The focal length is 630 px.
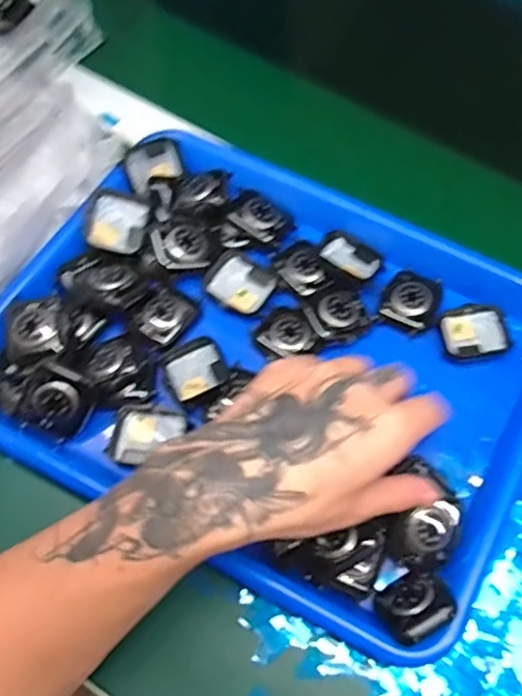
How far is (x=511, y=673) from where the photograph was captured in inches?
12.32

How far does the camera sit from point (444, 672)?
12.53 inches

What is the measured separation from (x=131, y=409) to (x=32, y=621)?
0.143 meters

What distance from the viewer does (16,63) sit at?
1.231 feet

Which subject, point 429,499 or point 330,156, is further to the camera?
point 330,156

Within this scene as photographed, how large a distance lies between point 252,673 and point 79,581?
118mm

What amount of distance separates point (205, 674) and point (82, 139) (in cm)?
33.8

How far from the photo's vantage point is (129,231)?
44.9 cm

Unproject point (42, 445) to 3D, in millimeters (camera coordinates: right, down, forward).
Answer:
(-127, 60, 395)

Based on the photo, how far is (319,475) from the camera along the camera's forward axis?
0.273m

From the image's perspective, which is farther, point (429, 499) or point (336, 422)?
point (429, 499)

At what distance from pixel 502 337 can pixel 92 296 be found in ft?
0.861

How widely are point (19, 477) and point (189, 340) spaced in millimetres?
135

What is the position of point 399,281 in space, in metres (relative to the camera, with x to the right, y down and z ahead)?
(0.095, -0.044, 0.420)

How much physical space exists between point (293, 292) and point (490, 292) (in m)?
0.132

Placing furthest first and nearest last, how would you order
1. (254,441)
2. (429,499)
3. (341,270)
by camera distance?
(341,270), (429,499), (254,441)

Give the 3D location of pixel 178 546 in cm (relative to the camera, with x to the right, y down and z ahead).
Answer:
(-3.2, 8.2, 26.2)

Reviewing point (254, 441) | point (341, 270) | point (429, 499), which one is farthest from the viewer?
point (341, 270)

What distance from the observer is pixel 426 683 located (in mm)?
316

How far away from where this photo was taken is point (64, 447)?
395mm

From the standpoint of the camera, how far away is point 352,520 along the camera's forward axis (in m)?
0.298

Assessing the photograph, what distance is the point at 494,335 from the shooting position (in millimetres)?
397

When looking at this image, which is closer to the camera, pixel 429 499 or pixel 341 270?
pixel 429 499
